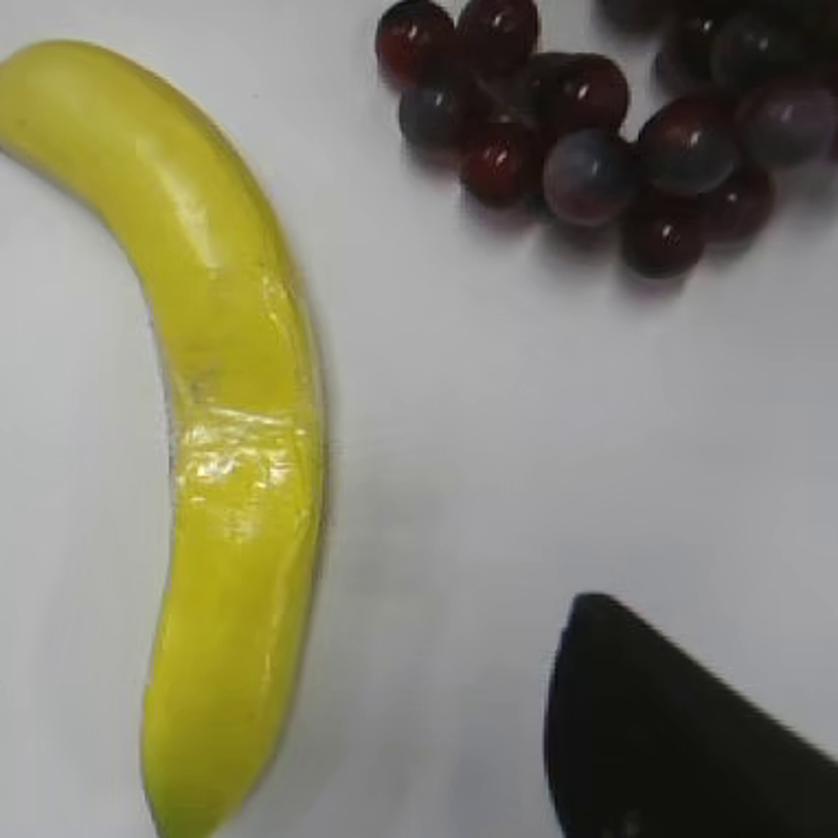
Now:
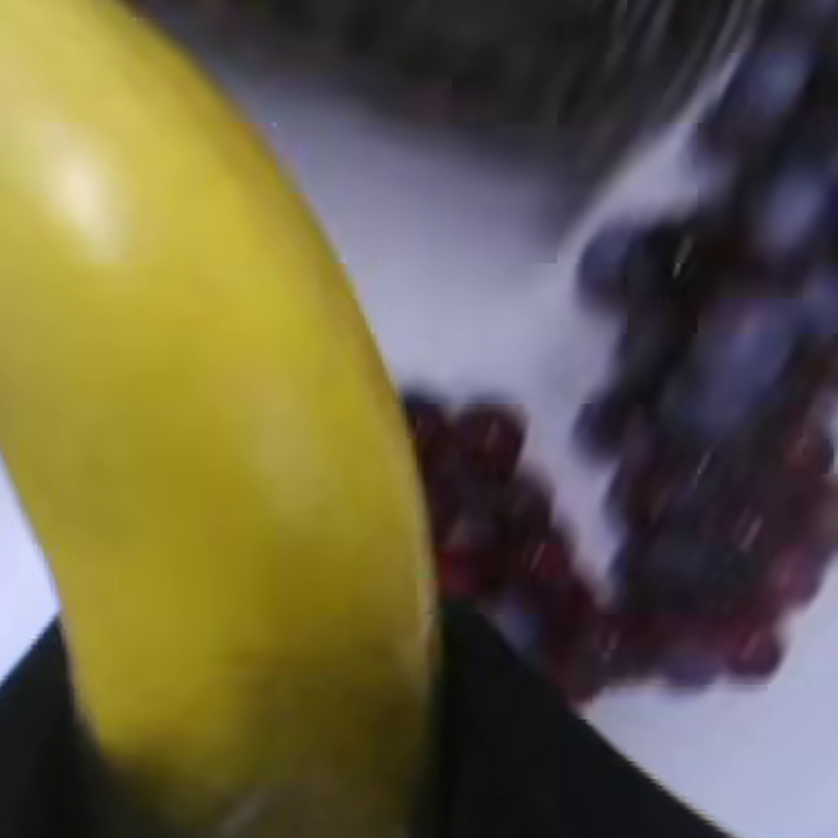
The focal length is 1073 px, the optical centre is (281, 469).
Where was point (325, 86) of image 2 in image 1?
out of view
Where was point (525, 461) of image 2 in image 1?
[551, 45]
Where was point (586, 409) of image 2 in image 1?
out of view
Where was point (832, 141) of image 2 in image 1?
out of view
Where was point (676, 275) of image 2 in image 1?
out of view
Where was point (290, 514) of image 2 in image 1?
moved
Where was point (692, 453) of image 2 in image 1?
out of view
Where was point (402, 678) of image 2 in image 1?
moved
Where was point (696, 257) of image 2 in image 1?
out of view
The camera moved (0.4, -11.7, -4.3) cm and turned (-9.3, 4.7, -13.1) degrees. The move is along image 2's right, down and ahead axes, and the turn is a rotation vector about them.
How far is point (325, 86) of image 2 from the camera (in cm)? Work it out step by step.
In image 1: out of view, so can't triangulate
Depth ≈ 24.5 cm
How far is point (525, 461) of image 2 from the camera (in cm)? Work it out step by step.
In image 1: (551, 45)
Lens distortion: small
With the camera's turn undone = (551, 45) rotated by (9.3, -4.7, 13.1) degrees = (590, -90)
Shift in y = -90 - 461 = -551 px
Pixels from centre = -90 - 469 = -559 px
Depth = (focal length · move down - pixels from centre · move ahead) / shift = (1073 · (-11.7) - (-559) · (-4.3)) / (-551) = (-12554.1 - 2403.7) / (-551) = -14957.8 / (-551) = 27.1 cm
